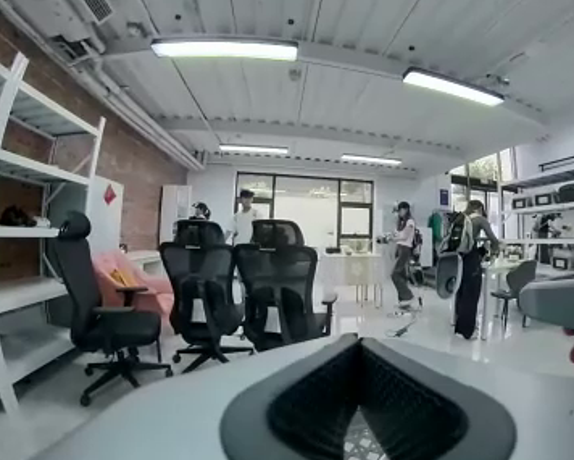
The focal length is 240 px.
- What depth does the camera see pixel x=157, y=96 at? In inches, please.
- 125.9 in
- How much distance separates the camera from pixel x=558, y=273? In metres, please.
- 1.708 m
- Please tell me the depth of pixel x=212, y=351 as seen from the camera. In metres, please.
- 1.885 m
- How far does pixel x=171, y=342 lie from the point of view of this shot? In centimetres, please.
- 230.4 cm
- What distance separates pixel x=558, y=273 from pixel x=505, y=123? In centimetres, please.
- 244.0 cm
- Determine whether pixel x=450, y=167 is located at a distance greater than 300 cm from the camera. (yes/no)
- yes
